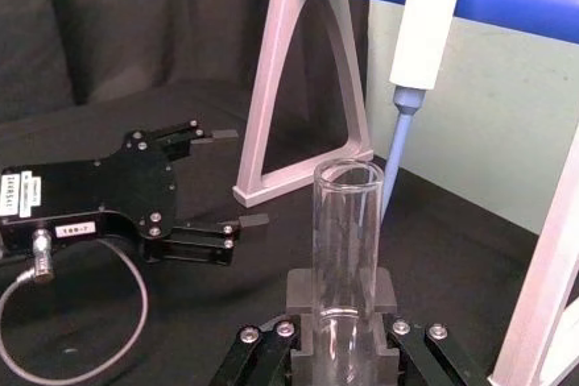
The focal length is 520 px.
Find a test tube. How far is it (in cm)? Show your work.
Pixel: (333, 372)
Edges: (313, 274), (375, 275)
Apparent size = √((375 - 313)² + (275 - 274)²) = 62 px
Actual size ≈ 1.7 cm
Depth = focal length × actual size / apparent size = 520 × 1.7 / 62 = 14.3 cm
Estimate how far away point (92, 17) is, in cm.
68.5
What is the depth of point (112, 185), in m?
0.310
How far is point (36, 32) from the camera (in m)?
0.637
